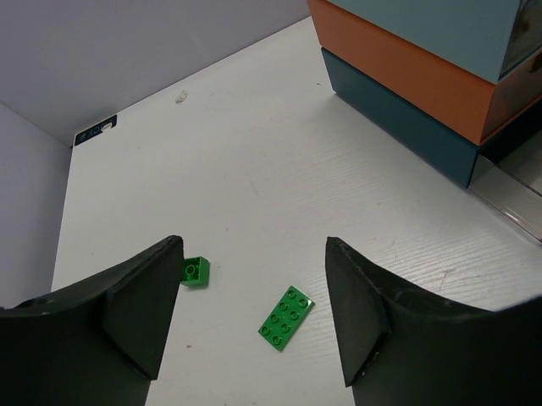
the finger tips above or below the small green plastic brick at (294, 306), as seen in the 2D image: above
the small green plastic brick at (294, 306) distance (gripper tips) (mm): 237
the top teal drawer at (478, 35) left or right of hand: right
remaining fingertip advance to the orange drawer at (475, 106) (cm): 14.1
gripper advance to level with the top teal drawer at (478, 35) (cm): 13.6
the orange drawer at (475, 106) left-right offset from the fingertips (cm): right: 16.7
